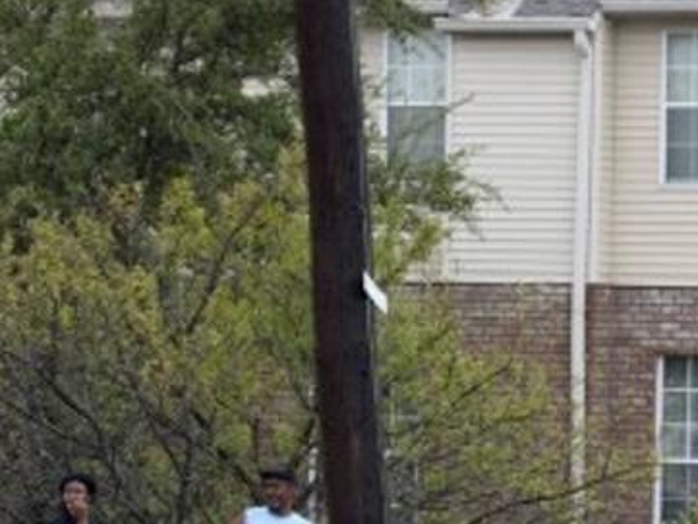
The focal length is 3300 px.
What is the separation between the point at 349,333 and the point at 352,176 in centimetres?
80

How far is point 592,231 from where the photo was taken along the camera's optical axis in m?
34.9

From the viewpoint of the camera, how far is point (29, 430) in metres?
23.6

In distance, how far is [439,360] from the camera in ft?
76.2

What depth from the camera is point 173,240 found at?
23894 millimetres

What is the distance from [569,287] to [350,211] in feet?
59.3

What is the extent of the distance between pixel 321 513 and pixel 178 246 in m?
2.61

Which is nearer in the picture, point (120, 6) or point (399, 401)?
point (399, 401)

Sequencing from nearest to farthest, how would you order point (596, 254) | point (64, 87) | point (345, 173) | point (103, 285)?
point (345, 173) < point (103, 285) < point (64, 87) < point (596, 254)

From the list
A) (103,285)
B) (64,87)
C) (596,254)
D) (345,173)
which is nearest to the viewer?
(345,173)

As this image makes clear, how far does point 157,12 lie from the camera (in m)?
29.7

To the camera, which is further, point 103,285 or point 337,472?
point 103,285

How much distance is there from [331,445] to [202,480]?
6663 mm

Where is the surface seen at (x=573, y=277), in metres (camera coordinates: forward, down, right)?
(34.76, 0.16, 2.36)

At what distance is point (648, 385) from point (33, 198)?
9013mm

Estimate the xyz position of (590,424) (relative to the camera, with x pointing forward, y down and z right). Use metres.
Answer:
(30.61, 1.51, 2.24)

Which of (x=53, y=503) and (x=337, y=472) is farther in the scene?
(x=53, y=503)

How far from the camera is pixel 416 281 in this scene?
98.9ft

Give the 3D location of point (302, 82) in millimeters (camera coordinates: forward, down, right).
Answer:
(16894, -918, -237)

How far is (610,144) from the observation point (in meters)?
35.0

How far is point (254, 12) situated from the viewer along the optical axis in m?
29.7

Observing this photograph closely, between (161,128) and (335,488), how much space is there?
1257 cm

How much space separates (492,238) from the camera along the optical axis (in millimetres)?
34889
